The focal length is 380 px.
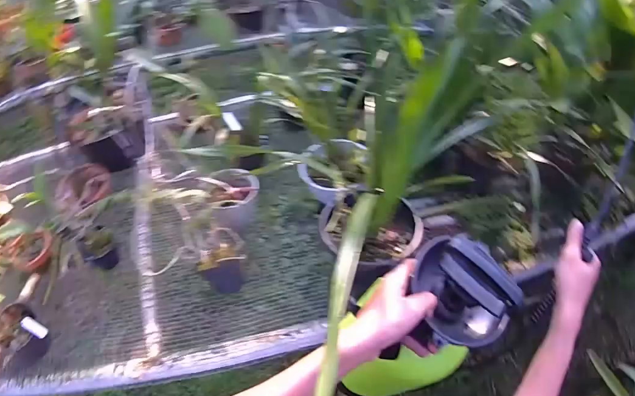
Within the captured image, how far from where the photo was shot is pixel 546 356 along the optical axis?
1.222 ft

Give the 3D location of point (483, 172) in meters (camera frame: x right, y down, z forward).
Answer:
(0.525, -0.094, 1.104)

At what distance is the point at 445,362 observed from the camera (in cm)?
47.8

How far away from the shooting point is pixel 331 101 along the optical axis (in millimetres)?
1089

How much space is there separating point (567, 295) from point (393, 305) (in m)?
0.241

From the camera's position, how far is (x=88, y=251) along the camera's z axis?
2.792ft

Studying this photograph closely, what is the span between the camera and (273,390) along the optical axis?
36.2cm

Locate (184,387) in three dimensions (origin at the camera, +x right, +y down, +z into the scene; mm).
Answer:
(-524, 766, 1305)

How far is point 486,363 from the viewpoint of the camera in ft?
4.223

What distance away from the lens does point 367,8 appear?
5.642 feet

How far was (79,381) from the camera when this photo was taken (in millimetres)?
675

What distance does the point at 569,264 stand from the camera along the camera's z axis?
0.398 meters

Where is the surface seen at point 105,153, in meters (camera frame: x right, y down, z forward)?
(-0.621, -0.152, 0.986)
